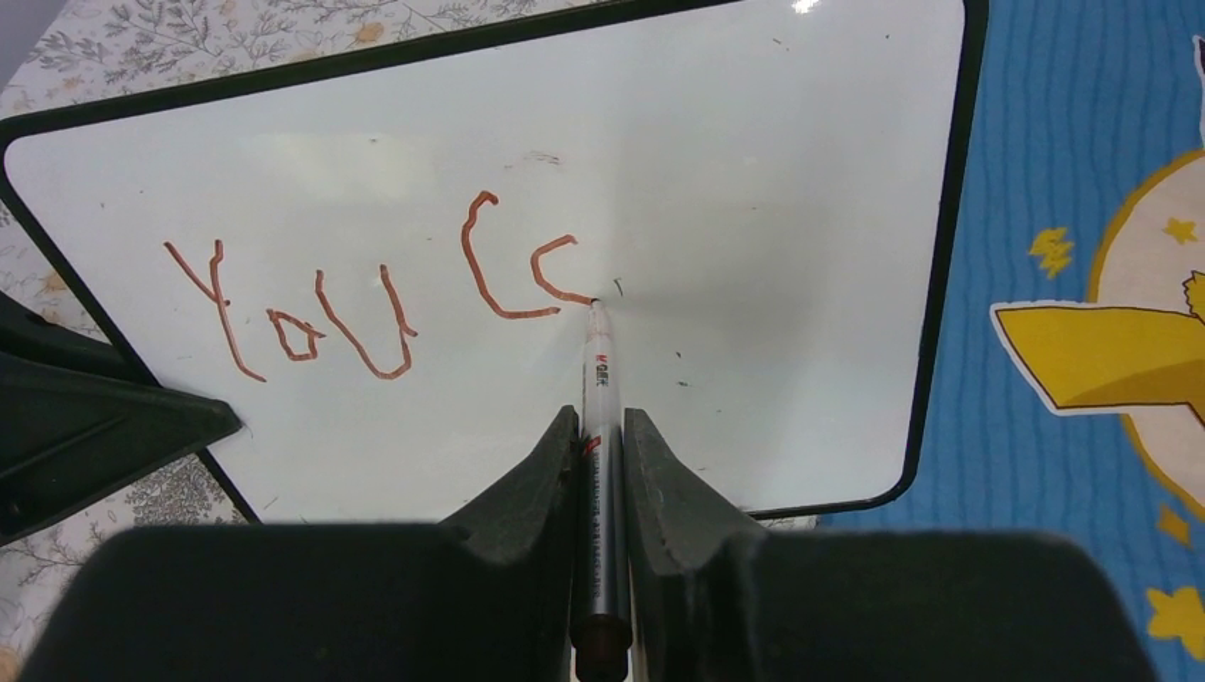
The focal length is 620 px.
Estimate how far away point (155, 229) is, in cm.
20.1
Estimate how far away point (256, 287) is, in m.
0.214
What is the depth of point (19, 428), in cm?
21.4
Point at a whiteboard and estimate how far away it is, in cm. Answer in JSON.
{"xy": [714, 138], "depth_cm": 17.3}
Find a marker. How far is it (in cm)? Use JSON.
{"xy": [600, 617], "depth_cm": 9.0}
